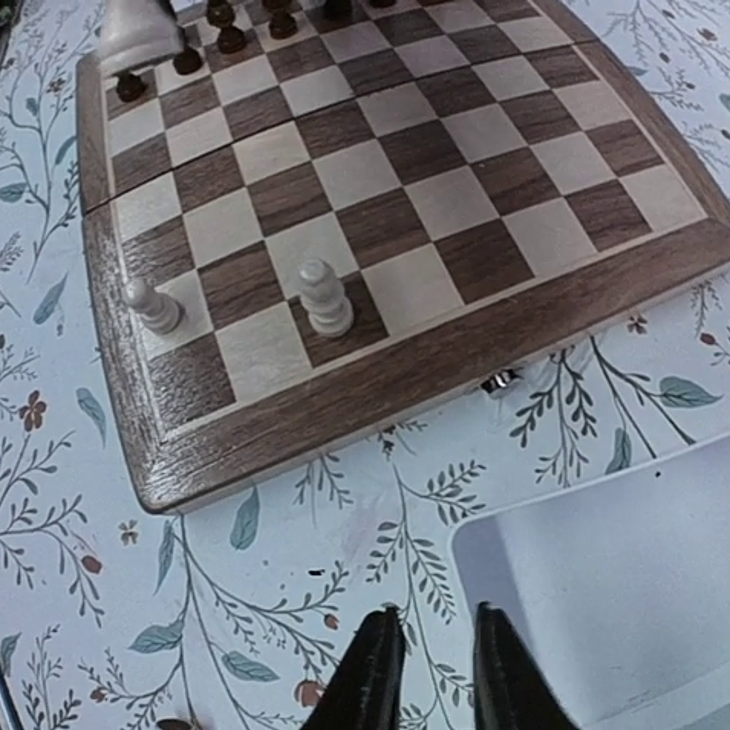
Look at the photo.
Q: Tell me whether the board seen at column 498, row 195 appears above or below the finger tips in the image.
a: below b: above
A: b
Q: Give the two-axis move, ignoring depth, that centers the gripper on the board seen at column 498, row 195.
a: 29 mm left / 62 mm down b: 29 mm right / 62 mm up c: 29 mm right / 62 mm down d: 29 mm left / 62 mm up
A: b
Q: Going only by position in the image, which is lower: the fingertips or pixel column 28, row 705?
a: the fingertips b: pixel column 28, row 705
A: b
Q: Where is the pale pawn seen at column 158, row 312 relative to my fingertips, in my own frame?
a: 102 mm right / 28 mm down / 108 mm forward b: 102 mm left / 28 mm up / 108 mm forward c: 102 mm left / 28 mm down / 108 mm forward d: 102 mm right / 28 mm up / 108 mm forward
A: b
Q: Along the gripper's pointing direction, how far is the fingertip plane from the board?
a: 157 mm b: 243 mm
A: a
